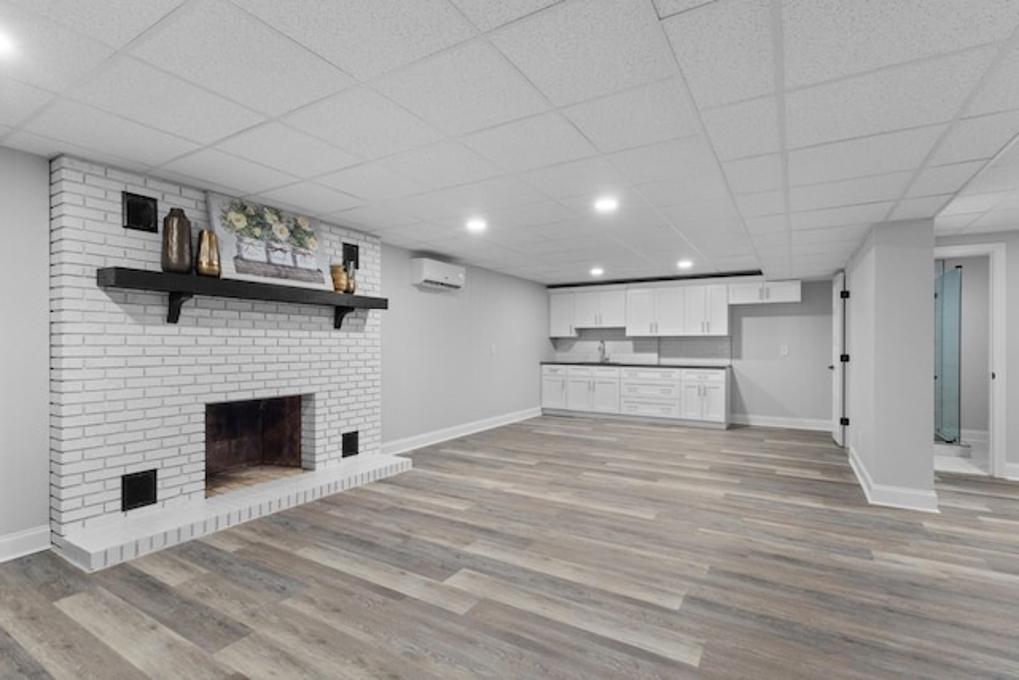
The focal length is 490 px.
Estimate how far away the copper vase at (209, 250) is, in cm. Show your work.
Opposite edges: (208, 229), (208, 276)
Actual size: about 32.9 cm
Apparent size = 276 - 229 = 47 px
Depth = focal length * actual size / apparent size = 490 * 32.9 / 47 = 343.0 cm
